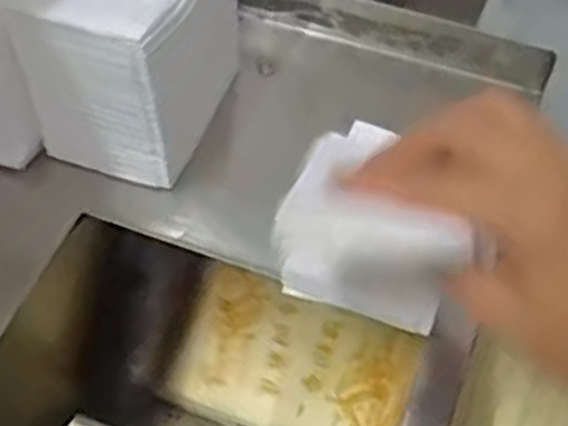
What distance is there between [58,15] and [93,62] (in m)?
0.024

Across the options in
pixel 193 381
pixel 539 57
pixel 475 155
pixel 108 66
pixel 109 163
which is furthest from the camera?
pixel 193 381

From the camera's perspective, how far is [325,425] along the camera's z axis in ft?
1.637

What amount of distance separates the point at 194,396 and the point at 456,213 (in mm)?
268

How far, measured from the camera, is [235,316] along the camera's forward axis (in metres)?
0.515

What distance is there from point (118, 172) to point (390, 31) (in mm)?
178

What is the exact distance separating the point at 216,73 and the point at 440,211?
0.203m

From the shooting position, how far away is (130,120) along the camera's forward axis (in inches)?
15.22

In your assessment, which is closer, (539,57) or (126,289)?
(539,57)

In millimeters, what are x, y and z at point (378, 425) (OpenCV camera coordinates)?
(54, 123, 499)

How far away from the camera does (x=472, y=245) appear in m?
0.298

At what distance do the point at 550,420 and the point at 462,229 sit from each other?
0.163 m

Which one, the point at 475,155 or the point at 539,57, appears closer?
the point at 475,155

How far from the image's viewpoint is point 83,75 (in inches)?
14.79

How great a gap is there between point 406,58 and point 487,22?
668mm

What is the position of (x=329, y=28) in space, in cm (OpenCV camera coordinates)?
(2.6, -10.7, 49.9)

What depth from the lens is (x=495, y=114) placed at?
318 millimetres

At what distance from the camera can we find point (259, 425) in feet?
1.665

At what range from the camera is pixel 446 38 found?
0.479 meters

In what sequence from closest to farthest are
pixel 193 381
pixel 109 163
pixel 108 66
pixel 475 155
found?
pixel 475 155 < pixel 108 66 < pixel 109 163 < pixel 193 381

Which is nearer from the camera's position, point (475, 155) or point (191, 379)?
point (475, 155)

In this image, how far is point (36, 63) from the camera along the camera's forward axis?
1.253ft

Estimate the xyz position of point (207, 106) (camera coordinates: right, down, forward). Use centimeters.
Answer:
(-4.2, -5.8, 46.9)
